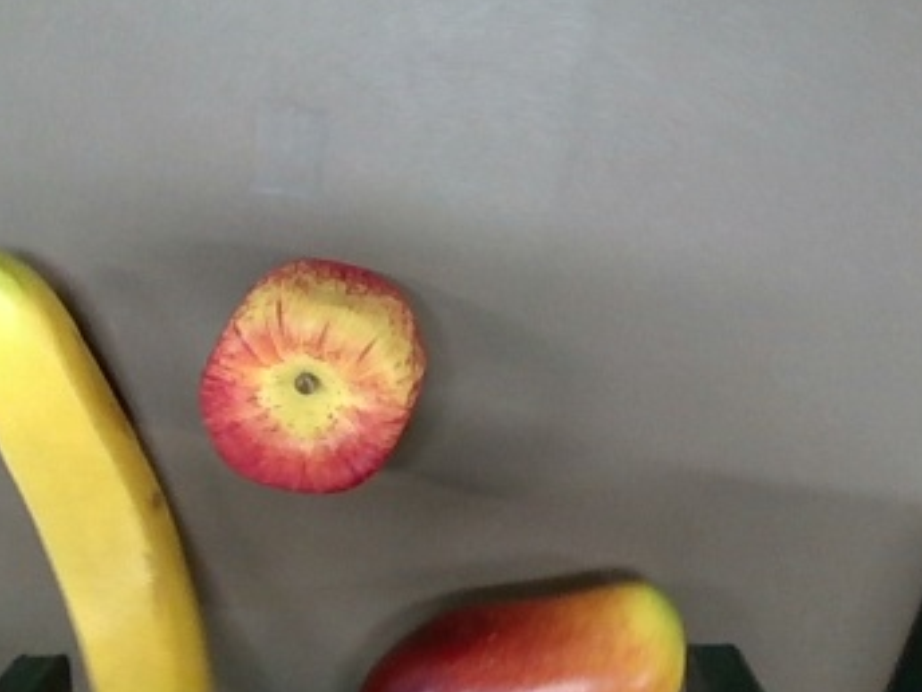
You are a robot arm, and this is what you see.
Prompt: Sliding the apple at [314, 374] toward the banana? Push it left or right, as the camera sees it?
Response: Left

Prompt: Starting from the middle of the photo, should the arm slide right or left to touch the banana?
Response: Left

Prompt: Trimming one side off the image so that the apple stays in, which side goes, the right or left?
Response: Right

